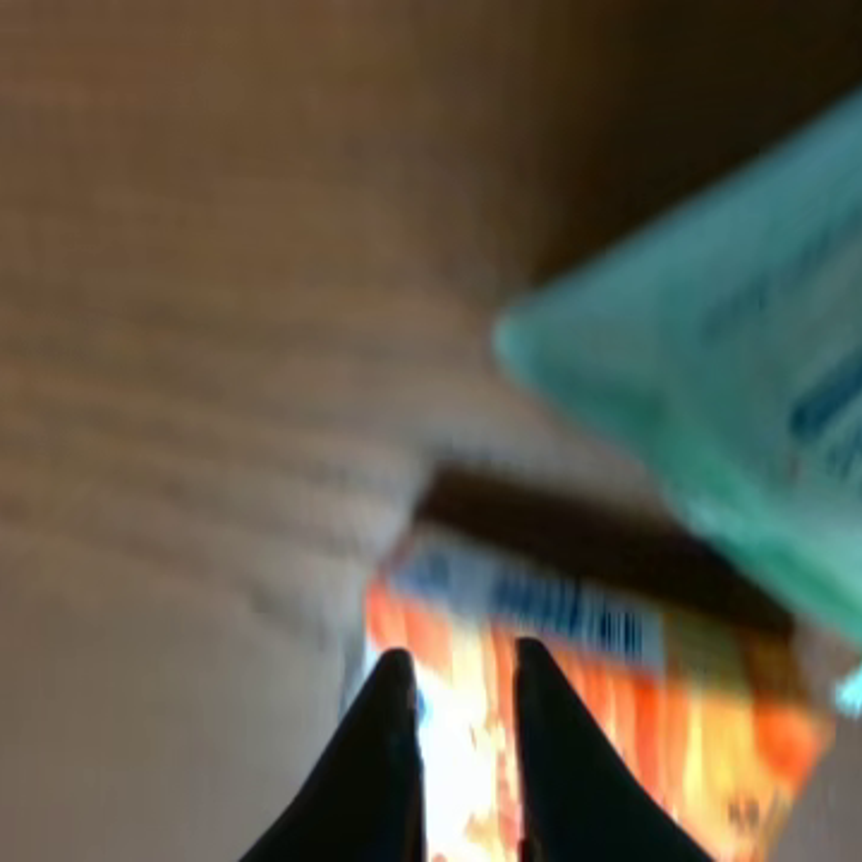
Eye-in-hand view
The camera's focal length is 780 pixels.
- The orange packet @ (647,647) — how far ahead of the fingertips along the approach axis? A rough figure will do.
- Around 2 cm.
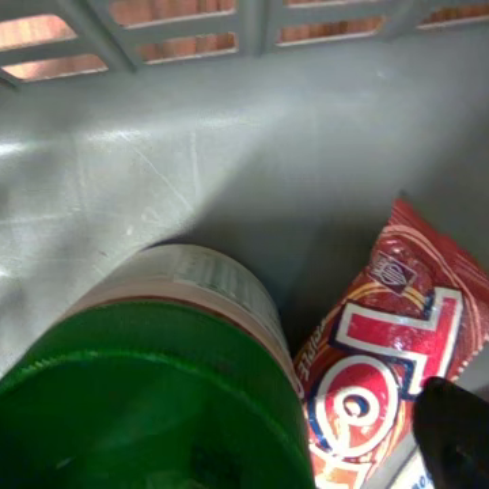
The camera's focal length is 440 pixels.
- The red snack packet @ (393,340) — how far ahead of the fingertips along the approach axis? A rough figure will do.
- Around 3 cm.
